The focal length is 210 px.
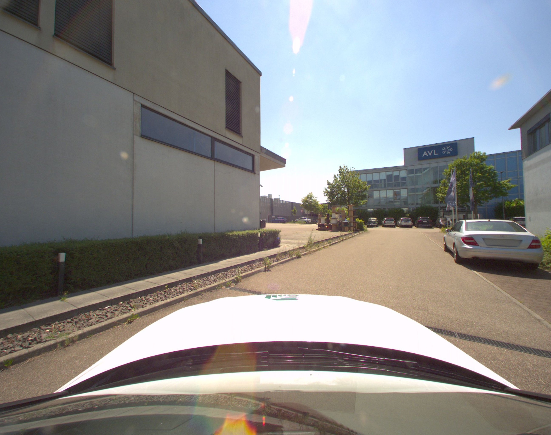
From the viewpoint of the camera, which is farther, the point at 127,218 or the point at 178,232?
the point at 178,232

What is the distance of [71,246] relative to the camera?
12.9 ft

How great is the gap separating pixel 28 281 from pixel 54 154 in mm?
2727

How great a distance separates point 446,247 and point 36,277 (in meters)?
12.6

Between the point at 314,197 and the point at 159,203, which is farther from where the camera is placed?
the point at 314,197

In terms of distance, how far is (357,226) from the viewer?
22.8 meters

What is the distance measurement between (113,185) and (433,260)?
1020 centimetres

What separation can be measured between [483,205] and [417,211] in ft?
33.1

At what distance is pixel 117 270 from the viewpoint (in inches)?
172

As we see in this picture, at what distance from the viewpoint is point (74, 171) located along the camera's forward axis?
4672 millimetres

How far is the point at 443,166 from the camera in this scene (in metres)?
37.9

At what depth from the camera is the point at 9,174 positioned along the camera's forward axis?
3908mm

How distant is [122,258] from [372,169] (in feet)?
147

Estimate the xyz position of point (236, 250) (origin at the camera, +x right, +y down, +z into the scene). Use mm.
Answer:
(-1555, 1204, 7436)

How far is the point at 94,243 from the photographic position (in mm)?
4395

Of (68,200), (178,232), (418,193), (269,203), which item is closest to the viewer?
(68,200)

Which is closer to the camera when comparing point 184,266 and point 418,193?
point 184,266

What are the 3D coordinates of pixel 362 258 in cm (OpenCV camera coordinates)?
(317, 159, 785)

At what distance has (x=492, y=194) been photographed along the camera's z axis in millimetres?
27876

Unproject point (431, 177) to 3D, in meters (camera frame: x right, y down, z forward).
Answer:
(27.65, -7.02, 37.44)

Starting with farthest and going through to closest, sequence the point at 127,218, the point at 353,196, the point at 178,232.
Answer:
the point at 353,196, the point at 178,232, the point at 127,218

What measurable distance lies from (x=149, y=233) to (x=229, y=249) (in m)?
2.44

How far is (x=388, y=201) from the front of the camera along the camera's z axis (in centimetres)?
4050
